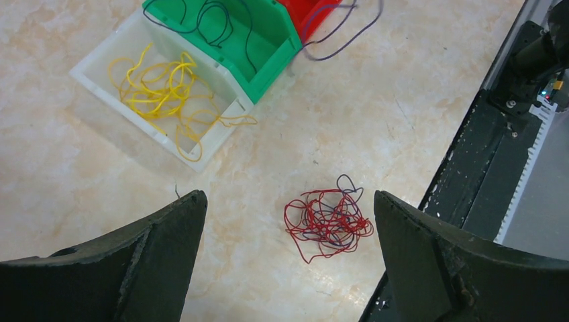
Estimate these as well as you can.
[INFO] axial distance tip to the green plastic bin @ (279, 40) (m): 0.34
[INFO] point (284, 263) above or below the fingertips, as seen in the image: below
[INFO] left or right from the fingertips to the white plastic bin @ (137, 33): left
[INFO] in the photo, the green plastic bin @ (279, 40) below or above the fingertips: above
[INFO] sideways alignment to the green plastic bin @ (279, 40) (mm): left 16
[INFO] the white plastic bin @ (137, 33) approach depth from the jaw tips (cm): 28
